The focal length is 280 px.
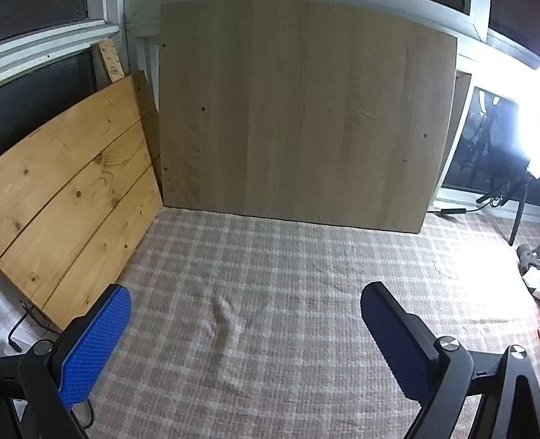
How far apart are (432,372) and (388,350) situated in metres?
0.02

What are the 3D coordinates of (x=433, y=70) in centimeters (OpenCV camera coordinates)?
(30.3, -26.1, 40.0)

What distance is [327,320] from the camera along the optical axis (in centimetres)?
40.5

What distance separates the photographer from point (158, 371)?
31.9cm

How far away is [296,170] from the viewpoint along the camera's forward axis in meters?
0.52

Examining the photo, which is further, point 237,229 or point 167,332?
point 237,229

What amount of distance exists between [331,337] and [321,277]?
11.2 centimetres

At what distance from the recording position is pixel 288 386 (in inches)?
12.75

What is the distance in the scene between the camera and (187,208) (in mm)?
572

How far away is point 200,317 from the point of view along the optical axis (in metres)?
0.39

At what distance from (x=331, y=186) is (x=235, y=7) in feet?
1.21

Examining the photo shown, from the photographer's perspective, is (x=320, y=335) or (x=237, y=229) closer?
(x=320, y=335)

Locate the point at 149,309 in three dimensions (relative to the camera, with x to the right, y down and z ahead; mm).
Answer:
(-180, 139, 390)

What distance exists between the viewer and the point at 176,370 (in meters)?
0.33

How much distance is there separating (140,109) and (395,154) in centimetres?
49.3

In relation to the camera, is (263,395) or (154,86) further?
(154,86)

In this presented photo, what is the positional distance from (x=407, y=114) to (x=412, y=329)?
478 millimetres

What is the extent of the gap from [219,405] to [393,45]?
602 mm

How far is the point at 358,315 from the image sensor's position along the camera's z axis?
0.41 m

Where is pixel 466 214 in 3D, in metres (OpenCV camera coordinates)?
(0.532, -0.004, 0.631)

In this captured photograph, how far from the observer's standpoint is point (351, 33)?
0.39 m
